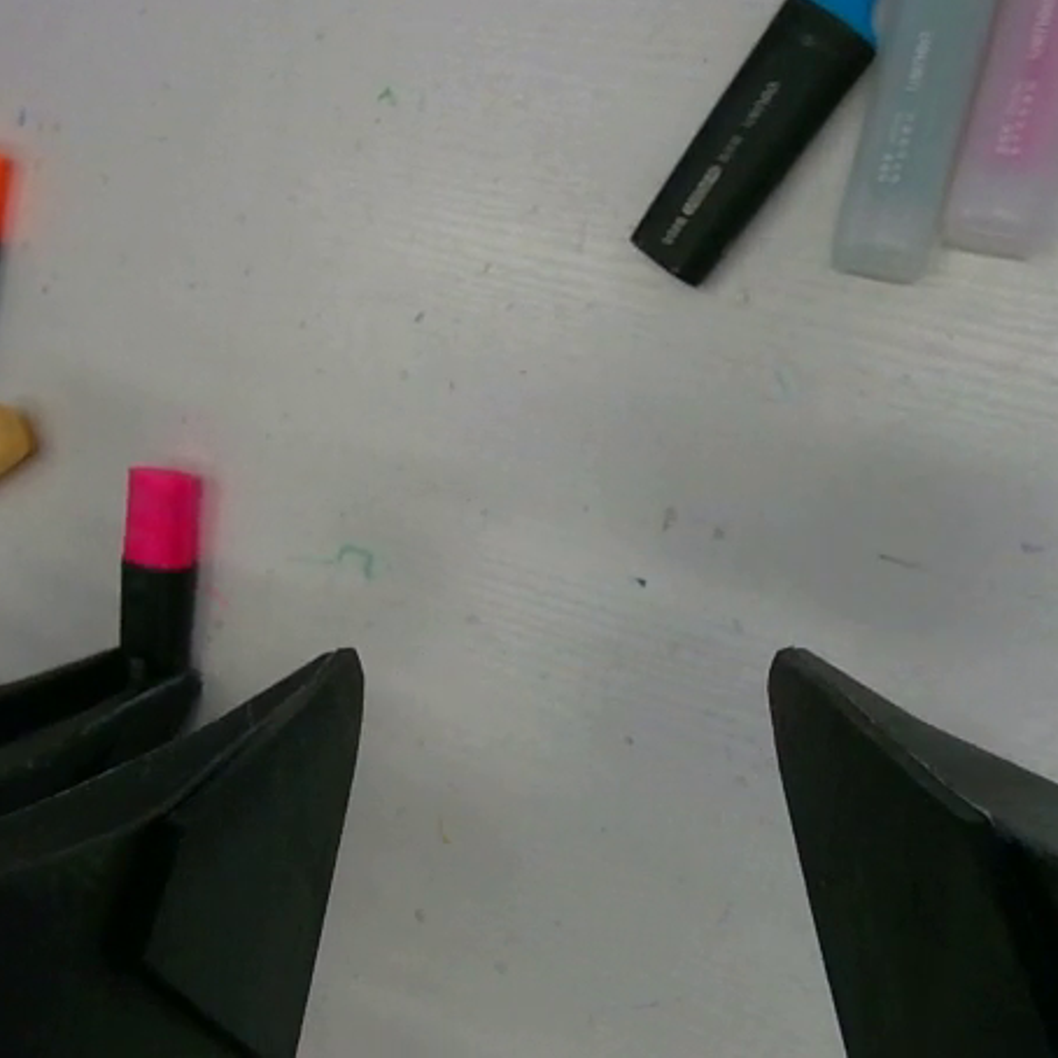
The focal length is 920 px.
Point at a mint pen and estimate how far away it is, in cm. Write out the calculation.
Position in the image: (935, 43)
Opposite edges: (874, 92), (966, 116)
Size in pixels = sqrt((966 - 874)^2 + (116 - 92)^2) = 95 px
Physical size ≈ 2.3 cm
Distance from the camera = focal length * physical size / size in pixels = 920 * 2.3 / 95 = 22.3 cm
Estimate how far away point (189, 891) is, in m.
0.083
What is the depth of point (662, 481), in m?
0.264
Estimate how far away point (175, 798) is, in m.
0.086
